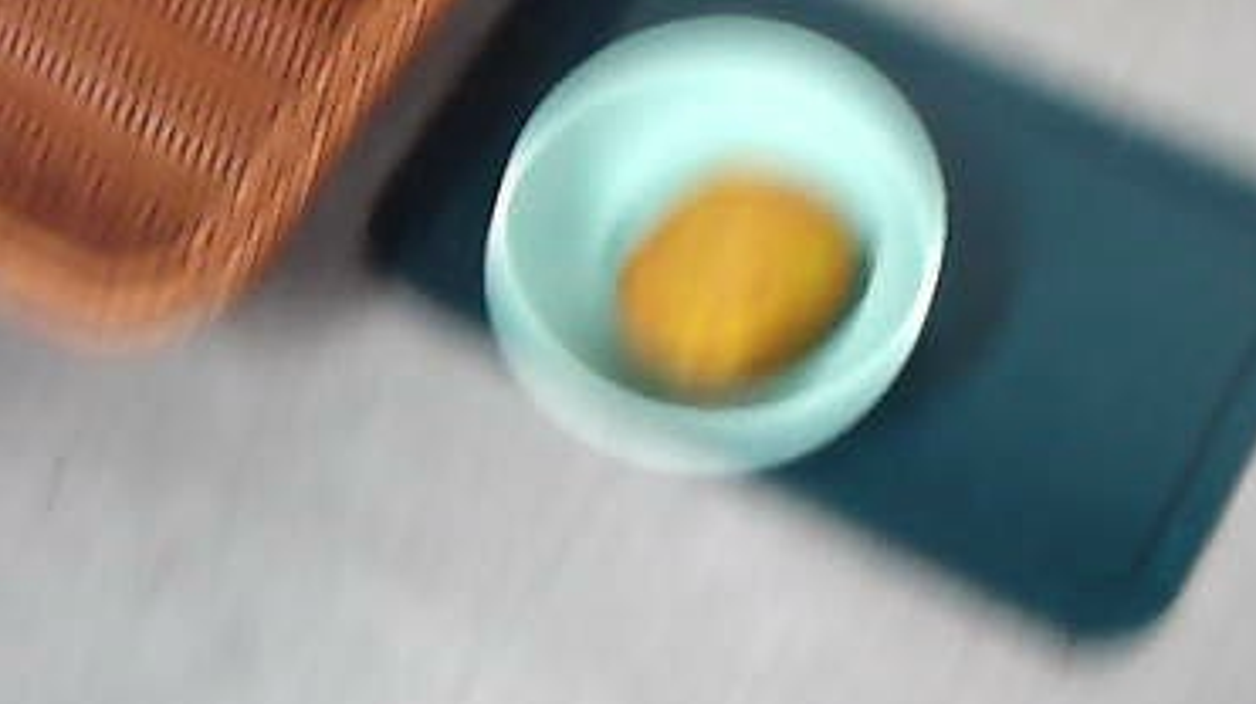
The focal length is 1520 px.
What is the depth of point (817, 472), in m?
0.446
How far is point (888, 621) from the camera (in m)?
0.437
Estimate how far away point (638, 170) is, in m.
0.441
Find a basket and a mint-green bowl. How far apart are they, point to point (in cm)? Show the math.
Basket: at (28, 28), depth: about 47.5 cm
Mint-green bowl: at (682, 103), depth: about 43.0 cm
Gap in the image plane: about 20.9 cm
Depth gap = 47.5 - 43.0 = 4.5 cm
Distance = sqrt(gap in the image plane^2 + depth gap^2) = sqrt(20.9^2 + 4.5^2) = 21.4 cm
